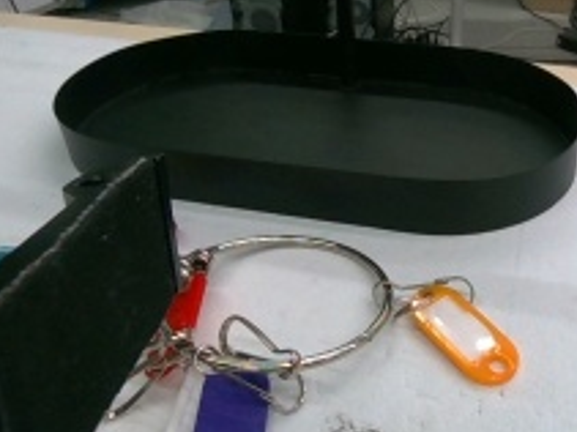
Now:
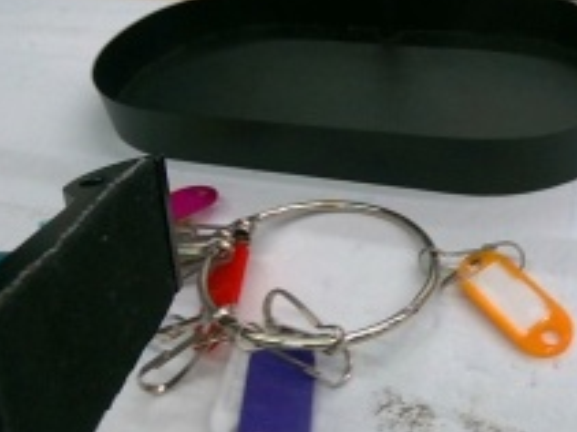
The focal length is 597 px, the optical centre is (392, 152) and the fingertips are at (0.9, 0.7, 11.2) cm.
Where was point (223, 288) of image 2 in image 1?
[180, 315]
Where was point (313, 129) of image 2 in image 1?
[274, 166]
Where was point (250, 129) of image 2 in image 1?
[211, 164]
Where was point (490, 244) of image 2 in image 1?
[442, 279]
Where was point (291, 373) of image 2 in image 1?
[245, 398]
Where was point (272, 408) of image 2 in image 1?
out of view
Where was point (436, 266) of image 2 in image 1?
[389, 299]
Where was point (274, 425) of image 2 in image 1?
out of view
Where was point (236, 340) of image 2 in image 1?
[192, 364]
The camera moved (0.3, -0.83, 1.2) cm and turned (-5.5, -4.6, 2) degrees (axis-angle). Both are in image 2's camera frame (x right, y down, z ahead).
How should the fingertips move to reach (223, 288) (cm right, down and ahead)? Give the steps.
Same point in image 1: (180, 315)
Lens distortion: small
Without the rotation = (180, 315) rotated by (5.5, 4.6, -2) degrees = (241, 258)
Disparity in y = 258 − 288 = -30 px
Pixels from centre = 258 − 152 = 106 px
Depth = (focal length × move down − pixels from centre × move ahead) ÷ disparity = (597 × (-0.83) − 106 × 1.2) ÷ (-30) = (-495.51 − 127.2) ÷ (-30) = -622.71 ÷ (-30) = 20.8 cm
Right of the camera = (x − centre x) × depth ÷ focal length = (223 − 392) × 20.8 ÷ 597 = -5.9 cm
Down from the camera = (y − centre y) × depth ÷ focal length = (288 − 152) × 20.8 ÷ 597 = 4.7 cm
From the fingertips = (right, down, depth) − fingertips = (-5.9, 4.7, 20.8) − (0.9, 0.7, 11.2) = (-6.8, 4.0, 9.6) cm
Is that point where the fingertips would close? no
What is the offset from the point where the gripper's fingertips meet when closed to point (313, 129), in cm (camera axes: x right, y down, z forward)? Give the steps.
Same point in image 1: (274, 166)
Lens distortion: small
Without the rotation = (274, 166) rotated by (5.5, 4.6, -2) degrees = (323, 112)
Disparity in y = 112 − 129 = -17 px
Pixels from centre = 112 − 152 = -40 px
Depth = (focal length × move down − pixels from centre × move ahead) ÷ disparity = (597 × (-0.83) − (-40) × 1.2) ÷ (-17) = (-495.51 − (-48)) ÷ (-17) = -447.51 ÷ (-17) = 26.3 cm
Right of the camera = (x − centre x) × depth ÷ focal length = (313 − 392) × 26.3 ÷ 597 = -3.5 cm
Down from the camera = (y − centre y) × depth ÷ focal length = (129 − 152) × 26.3 ÷ 597 = -1.0 cm
From the fingertips = (right, down, depth) − fingertips = (-3.5, -1.0, 26.3) − (0.9, 0.7, 11.2) = (-4.4, -1.7, 15.1) cm
Is that point where the fingertips would close? no
